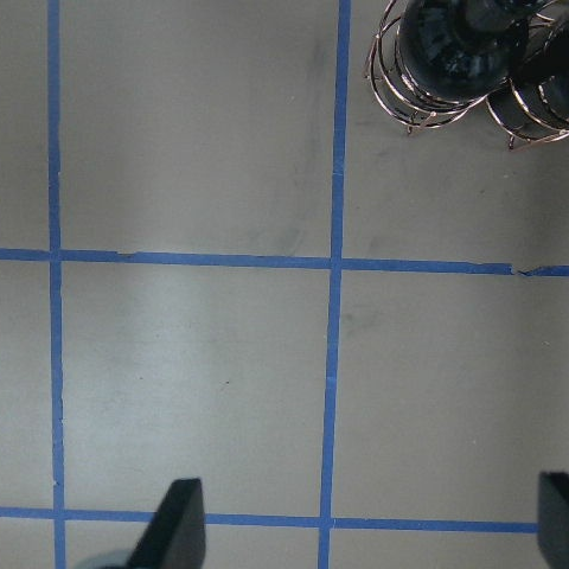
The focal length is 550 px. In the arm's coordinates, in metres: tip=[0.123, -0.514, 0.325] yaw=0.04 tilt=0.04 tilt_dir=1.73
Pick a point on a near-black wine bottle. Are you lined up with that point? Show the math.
Near-black wine bottle: pixel (459, 46)
Going straight down, the gripper lands at: (343, 331)
Gap right in the picture ~ 0.059 m
Gap up in the picture ~ 0.175 m
Picture right, in the arm's axes = (cos(yaw), sin(yaw)) = (cos(0.04), sin(0.04)) = (0.999, 0.040)
Picture up, in the arm's axes = (-sin(yaw), cos(yaw)) = (-0.040, 0.999)
Move = gap right * picture right + gap up * picture up = 0.059 * (0.999, 0.040) + 0.175 * (-0.040, 0.999) = (0.052, 0.177) m
Target = tip + move = (0.123, -0.514) + (0.052, 0.177) = (0.175, -0.337) m
Length of the move = sqrt(0.052**2 + 0.177**2) = 0.184 m
Lined up (within 0.02 m)? 0.184 >= 0.02, so no
